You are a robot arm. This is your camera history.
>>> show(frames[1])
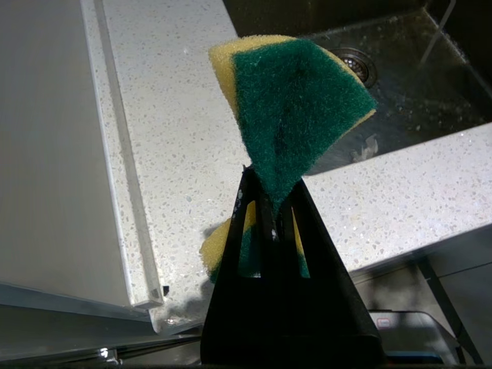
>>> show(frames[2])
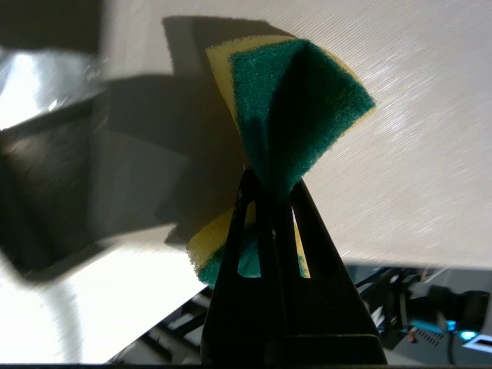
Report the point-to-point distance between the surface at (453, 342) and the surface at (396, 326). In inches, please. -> 3.7
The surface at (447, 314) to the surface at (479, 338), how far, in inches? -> 2.0
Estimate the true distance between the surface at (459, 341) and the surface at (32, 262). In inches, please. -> 25.6
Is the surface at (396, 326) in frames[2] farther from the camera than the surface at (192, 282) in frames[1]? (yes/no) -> Yes.
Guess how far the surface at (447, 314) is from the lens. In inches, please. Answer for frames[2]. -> 21.9
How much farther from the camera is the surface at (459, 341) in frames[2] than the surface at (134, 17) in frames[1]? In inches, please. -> 4.8
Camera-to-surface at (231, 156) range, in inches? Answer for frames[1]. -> 13.9
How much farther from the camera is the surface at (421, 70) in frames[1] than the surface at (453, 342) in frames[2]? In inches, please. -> 4.9
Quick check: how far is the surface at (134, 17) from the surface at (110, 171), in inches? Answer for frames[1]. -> 10.0
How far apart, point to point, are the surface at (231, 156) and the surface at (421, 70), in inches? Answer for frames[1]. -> 21.7
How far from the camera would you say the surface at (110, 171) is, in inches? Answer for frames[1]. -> 11.7
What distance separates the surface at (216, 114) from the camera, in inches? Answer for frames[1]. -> 14.7
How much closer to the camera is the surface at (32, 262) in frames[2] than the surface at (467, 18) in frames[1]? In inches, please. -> 18.7
